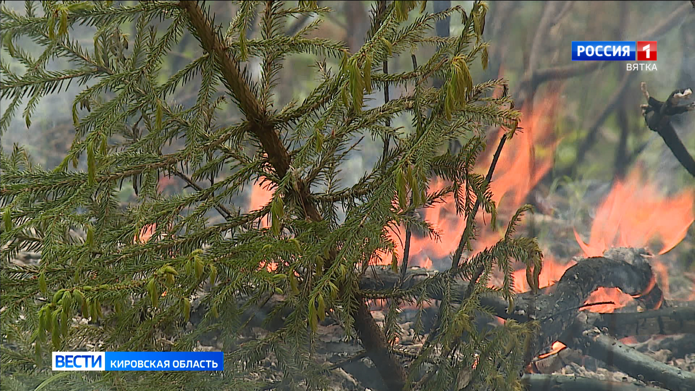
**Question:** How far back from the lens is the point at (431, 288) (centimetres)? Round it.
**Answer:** Estimated at 150cm.

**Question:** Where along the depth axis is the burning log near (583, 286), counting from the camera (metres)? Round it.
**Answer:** I'd estimate 1.54m.

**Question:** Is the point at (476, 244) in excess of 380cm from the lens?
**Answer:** no

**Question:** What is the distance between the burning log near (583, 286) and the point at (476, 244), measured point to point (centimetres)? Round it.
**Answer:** Roughly 22cm.

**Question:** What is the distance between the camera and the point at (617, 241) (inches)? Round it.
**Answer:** It's 60in away.

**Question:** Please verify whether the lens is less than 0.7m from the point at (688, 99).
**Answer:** no

